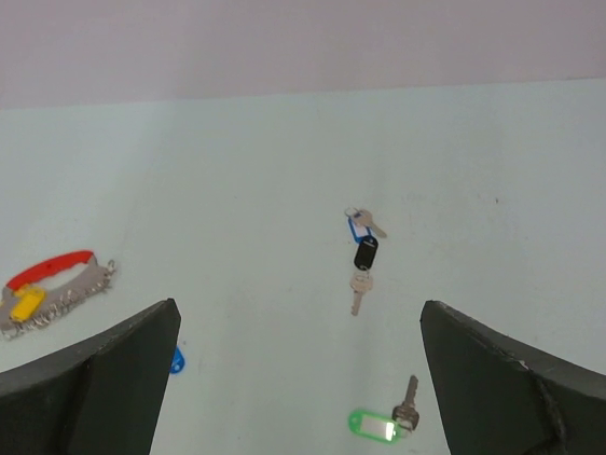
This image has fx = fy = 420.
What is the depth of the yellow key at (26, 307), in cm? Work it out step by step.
Physical size ~ 4.7 cm
Edge pixels: (21, 321), (34, 287)
Apparent size = sqrt((34 - 21)**2 + (321 - 287)**2) = 36 px
Distance = focal length * physical size / apparent size = 420 * 4.7 / 36 = 54.8 cm
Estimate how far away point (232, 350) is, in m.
0.46
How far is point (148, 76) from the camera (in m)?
0.71
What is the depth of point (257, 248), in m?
0.53
